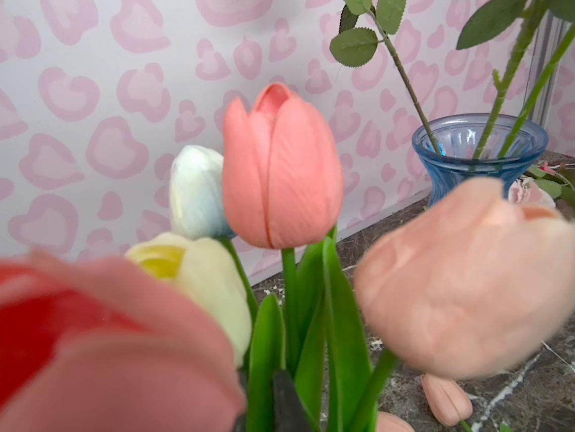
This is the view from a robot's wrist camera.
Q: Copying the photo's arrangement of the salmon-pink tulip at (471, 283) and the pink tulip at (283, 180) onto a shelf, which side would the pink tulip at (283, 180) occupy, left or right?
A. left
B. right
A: A
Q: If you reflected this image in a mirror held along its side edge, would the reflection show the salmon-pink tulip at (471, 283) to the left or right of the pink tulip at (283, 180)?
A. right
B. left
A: B
